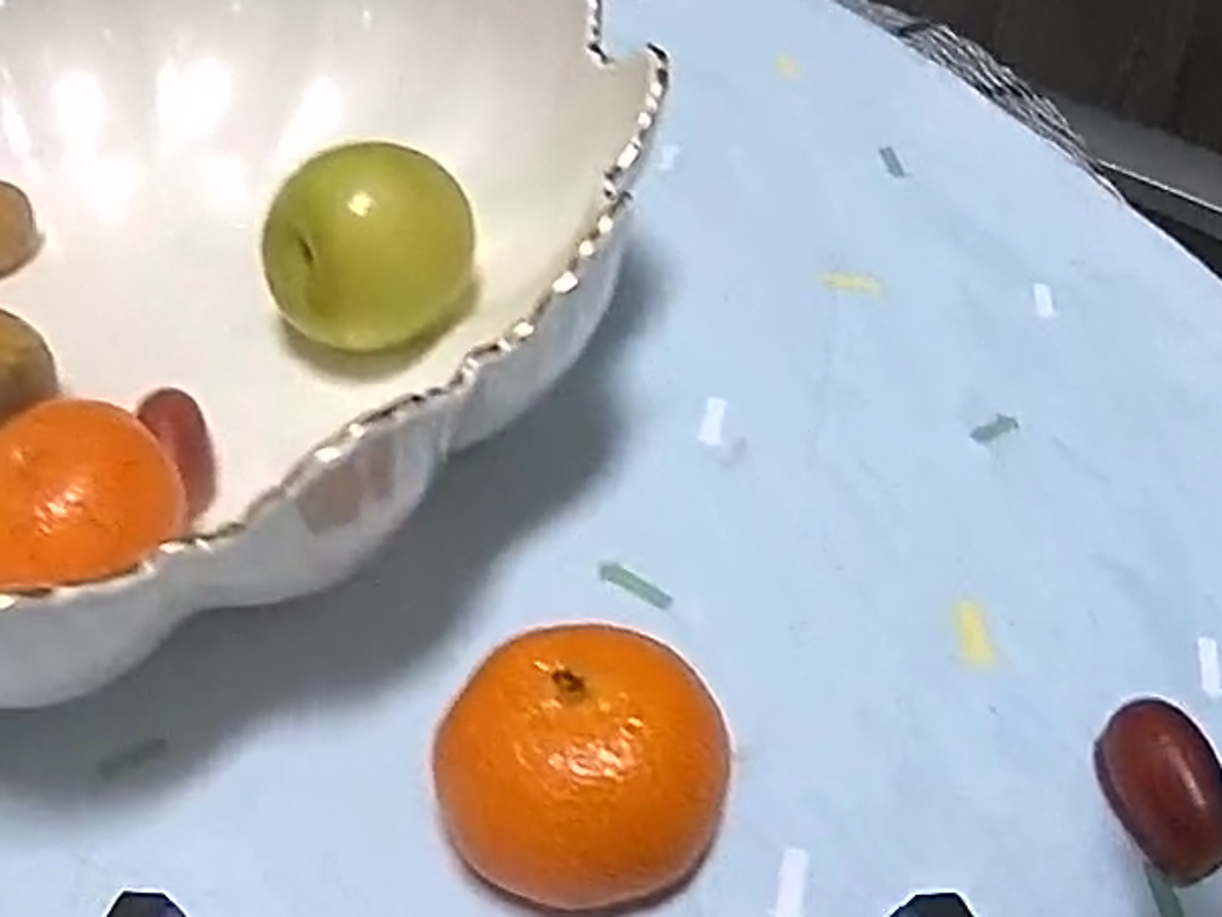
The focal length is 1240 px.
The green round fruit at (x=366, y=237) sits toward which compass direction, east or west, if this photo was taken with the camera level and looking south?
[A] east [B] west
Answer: A
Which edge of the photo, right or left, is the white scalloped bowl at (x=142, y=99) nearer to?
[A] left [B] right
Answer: A
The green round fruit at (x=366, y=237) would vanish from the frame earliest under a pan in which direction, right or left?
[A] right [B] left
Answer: A
